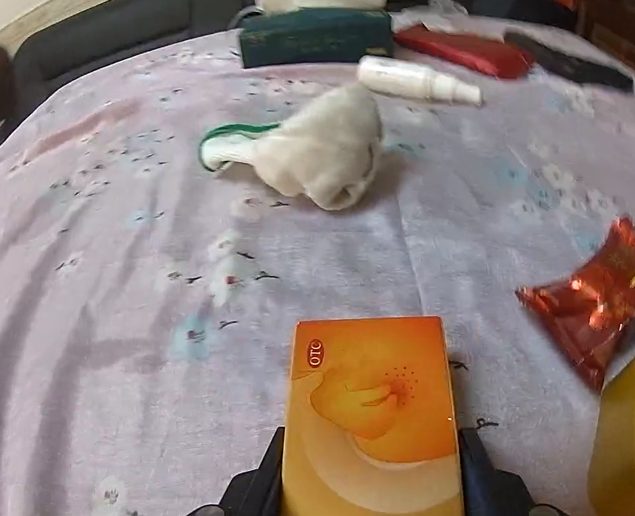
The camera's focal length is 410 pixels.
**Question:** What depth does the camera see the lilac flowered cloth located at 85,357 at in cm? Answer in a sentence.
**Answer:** In this image, the depth of the lilac flowered cloth located at 85,357 is roughly 15.7cm.

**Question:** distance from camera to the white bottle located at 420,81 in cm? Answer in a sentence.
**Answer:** Seen from the camera, the white bottle located at 420,81 lies at a depth of 28.4cm.

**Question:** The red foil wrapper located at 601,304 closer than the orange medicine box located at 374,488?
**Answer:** No.

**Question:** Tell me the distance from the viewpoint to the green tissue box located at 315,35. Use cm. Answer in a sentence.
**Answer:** The green tissue box located at 315,35 appears at a camera distance of 33.7cm.

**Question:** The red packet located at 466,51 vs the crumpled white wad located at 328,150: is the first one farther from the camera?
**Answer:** Yes.

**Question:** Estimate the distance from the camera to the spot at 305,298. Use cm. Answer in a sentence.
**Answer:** The camera is separated from the spot at 305,298 by 16.5cm.

